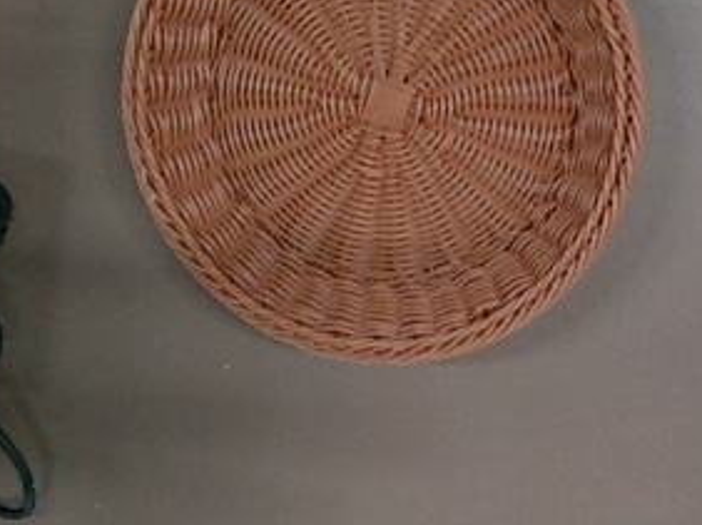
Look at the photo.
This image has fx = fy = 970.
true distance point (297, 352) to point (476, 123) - 0.19 m
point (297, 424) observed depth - 0.65 m
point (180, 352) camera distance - 0.65 m
